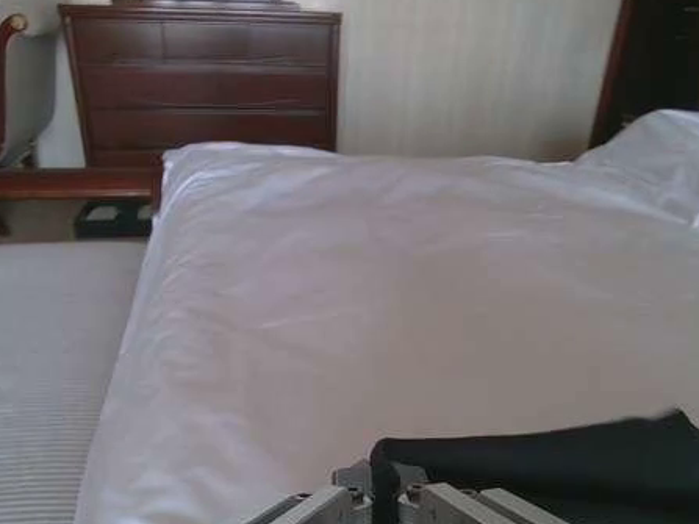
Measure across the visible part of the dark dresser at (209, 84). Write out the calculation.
Real size ≈ 112.0 cm
Edges: (75, 84), (336, 84)
Size in pixels = 336 - 75 = 261 px
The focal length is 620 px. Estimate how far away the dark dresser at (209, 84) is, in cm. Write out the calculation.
Depth = focal length · real size / size in pixels = 620 · 112.0 / 261 = 266.1 cm
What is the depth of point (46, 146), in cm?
303.0
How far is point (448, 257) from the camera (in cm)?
91.4
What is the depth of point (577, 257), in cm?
94.1
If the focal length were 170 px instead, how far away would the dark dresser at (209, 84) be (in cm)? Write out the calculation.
Depth = focal length · real size / size in pixels = 170 · 112.0 / 261 = 73.0 cm
